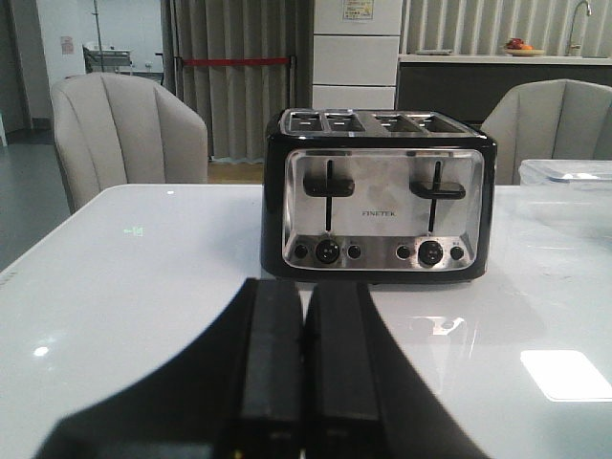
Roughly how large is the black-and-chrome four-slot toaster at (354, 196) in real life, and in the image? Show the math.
Real span ≈ 25.3 cm
Endpoints: (263, 194), (492, 199)
Span in pixels = sqrt((492 - 263)^2 + (199 - 194)^2) = 229 px
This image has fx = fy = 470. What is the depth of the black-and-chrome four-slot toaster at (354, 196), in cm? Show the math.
Depth = focal length * real span / span in pixels = 470 * 25.3 / 229 = 51.9 cm
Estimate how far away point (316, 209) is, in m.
0.519
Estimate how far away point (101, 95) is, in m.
1.522
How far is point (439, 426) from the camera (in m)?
0.068
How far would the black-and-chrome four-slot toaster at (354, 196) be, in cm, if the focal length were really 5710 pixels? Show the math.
Depth = focal length * real span / span in pixels = 5710 * 25.3 / 229 = 630.8 cm
